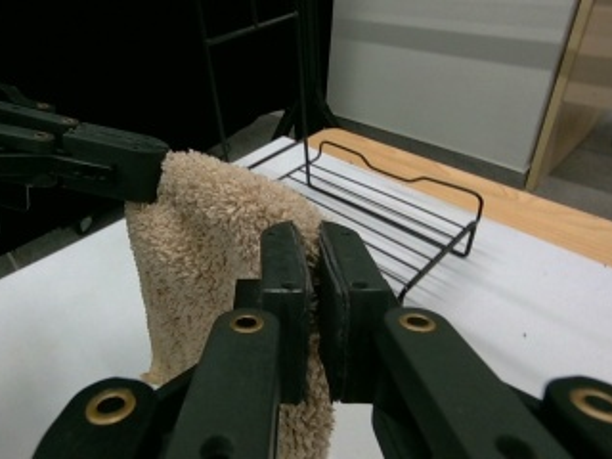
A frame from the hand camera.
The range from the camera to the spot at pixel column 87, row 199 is 5 ft.
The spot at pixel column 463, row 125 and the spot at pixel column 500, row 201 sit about 4 ft from each other.
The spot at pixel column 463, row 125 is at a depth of 5 ft.
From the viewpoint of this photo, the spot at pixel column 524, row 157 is 5 ft away.
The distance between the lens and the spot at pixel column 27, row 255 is 5 ft.
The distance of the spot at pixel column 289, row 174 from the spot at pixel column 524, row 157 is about 4 ft.
